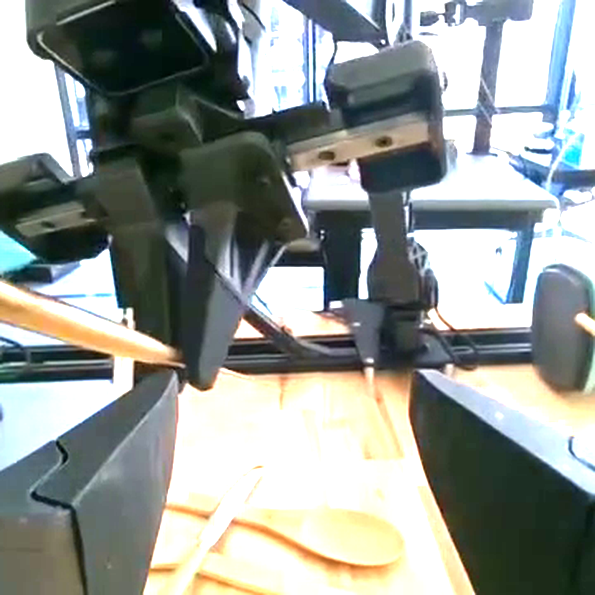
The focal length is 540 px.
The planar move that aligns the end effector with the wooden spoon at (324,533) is six centimetres right and thirty-one centimetres down.
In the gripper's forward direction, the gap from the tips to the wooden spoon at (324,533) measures twenty-eight centimetres.
